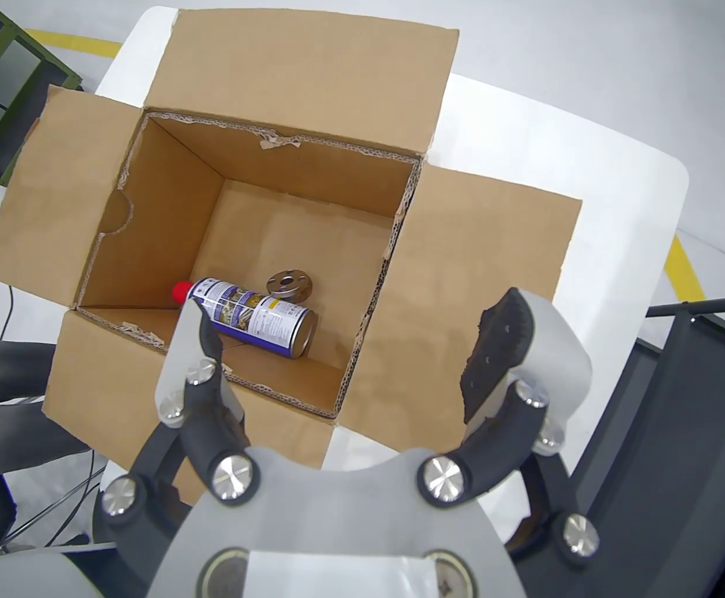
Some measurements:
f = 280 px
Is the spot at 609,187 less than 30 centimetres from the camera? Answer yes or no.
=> no
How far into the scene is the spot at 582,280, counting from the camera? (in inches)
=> Depth: 14.1 inches.
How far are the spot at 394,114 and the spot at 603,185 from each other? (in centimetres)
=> They're about 32.4 centimetres apart.
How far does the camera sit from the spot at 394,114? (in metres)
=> The camera is 0.228 metres from the spot at 394,114.
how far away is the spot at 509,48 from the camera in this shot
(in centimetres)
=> Approximately 102.2 centimetres.
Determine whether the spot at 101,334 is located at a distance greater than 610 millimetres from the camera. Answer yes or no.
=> no
